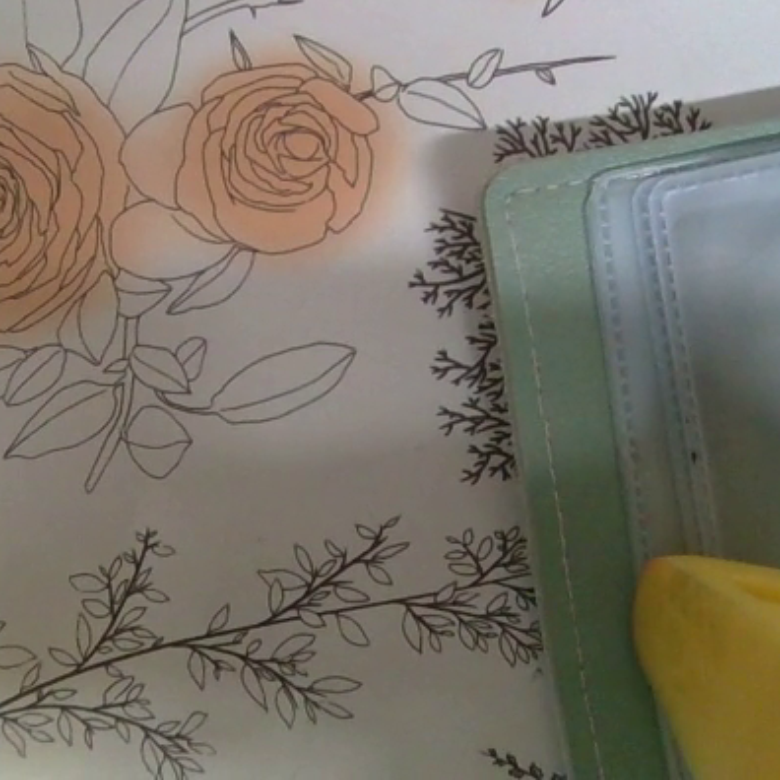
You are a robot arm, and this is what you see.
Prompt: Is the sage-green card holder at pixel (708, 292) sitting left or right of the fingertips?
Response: Right.

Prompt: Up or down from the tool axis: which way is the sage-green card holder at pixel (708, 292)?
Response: Up.

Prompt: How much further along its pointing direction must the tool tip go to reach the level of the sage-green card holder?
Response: About 1.2 cm.

